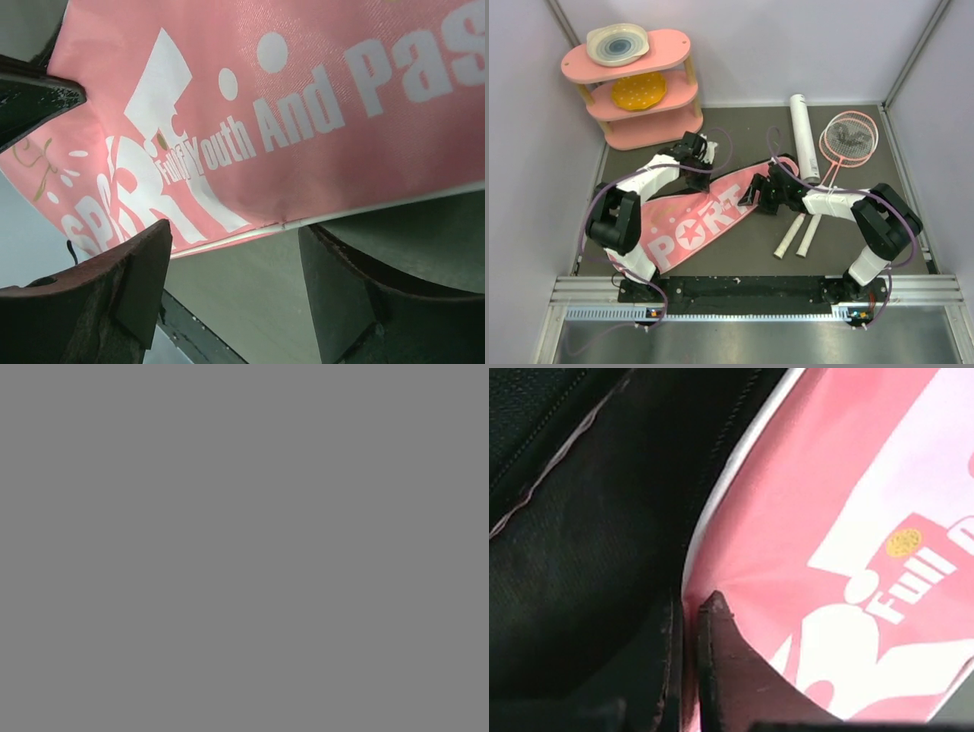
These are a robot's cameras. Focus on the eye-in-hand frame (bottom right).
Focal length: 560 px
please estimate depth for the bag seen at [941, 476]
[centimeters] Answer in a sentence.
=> The bag seen at [941, 476] has a depth from the camera of 16.8 centimeters.
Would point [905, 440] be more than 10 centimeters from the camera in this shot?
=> Yes
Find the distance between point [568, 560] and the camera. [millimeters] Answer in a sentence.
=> In camera coordinates, point [568, 560] has a depth of 170 millimeters.
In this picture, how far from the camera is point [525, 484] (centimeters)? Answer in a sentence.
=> Along the camera's viewing axis, point [525, 484] is 15.4 centimeters out.
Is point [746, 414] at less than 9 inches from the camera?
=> Yes
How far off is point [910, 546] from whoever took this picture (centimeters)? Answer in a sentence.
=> The camera is separated from point [910, 546] by 18.0 centimeters.
